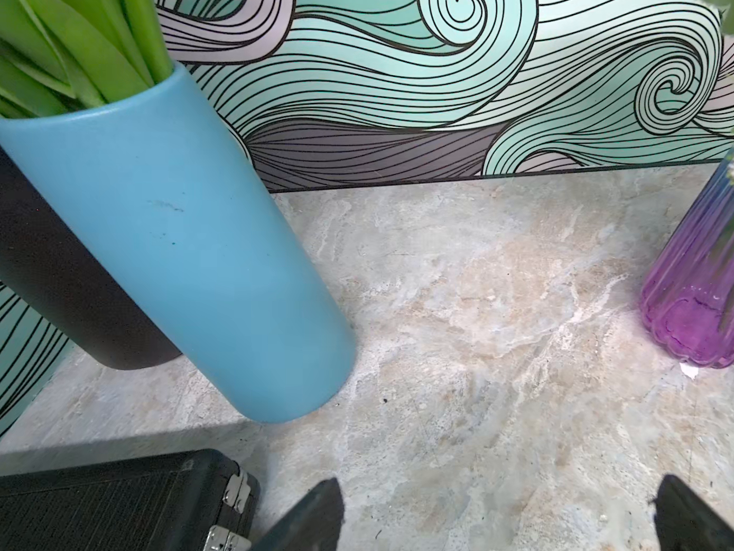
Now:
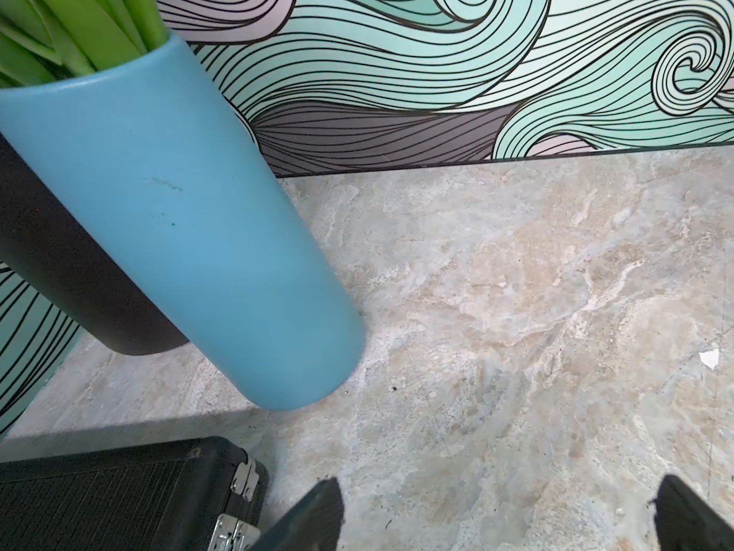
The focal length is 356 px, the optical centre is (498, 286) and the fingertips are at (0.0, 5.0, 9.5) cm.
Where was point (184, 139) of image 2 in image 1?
[187, 164]
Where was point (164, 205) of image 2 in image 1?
[165, 225]
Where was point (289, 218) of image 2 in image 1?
[283, 235]
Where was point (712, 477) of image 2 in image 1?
[692, 483]
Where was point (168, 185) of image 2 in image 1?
[170, 207]
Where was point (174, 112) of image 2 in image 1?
[178, 139]
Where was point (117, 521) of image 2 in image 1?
[110, 533]
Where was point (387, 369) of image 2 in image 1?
[378, 382]
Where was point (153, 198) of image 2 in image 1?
[155, 219]
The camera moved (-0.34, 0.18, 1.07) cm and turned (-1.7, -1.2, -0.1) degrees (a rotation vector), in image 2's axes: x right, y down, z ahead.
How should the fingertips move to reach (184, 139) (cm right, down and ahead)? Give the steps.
Match in image 1: (187, 164)
Lens distortion: small, but non-square pixels can throw off triangulation
Depth: about 15.1 cm
Right of the camera: about -13.4 cm
Down from the camera: about -5.9 cm
Offset = (right, down, depth) - fingertips = (-13.4, -5.9, 15.1) - (0.0, 5.0, 9.5) = (-13.4, -10.9, 5.6) cm
Between the fingers? no
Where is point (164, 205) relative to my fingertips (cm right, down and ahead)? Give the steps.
Match in image 1: (165, 225)
Lens distortion: small, but non-square pixels can throw off triangulation
Depth: about 15.5 cm
Right of the camera: about -14.6 cm
Down from the camera: about -3.3 cm
Offset = (right, down, depth) - fingertips = (-14.6, -3.3, 15.5) - (0.0, 5.0, 9.5) = (-14.6, -8.3, 6.0) cm
Between the fingers? no
